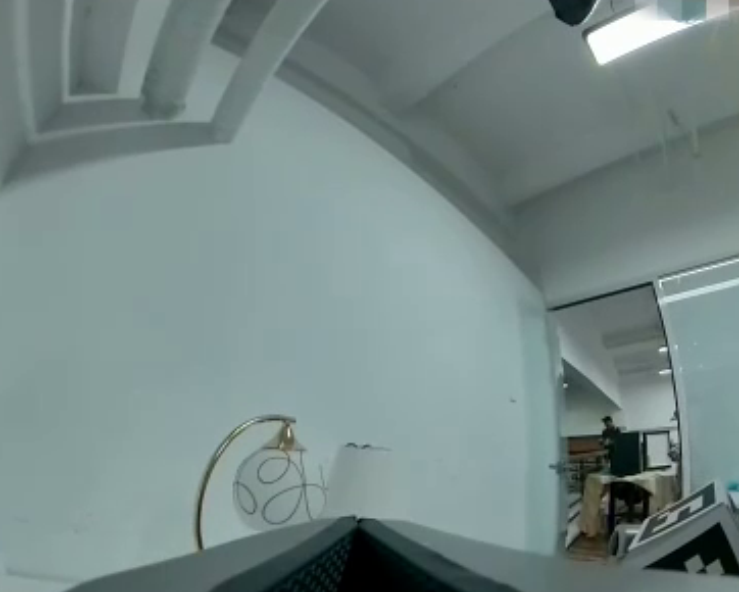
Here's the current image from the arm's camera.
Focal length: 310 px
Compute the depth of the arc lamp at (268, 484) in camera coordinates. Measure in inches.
12.3in
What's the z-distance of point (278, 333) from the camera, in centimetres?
82.1cm
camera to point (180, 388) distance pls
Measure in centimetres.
60.7cm
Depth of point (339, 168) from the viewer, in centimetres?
123.5cm
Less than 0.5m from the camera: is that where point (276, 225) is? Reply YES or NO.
NO
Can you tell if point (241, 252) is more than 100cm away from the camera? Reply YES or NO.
NO
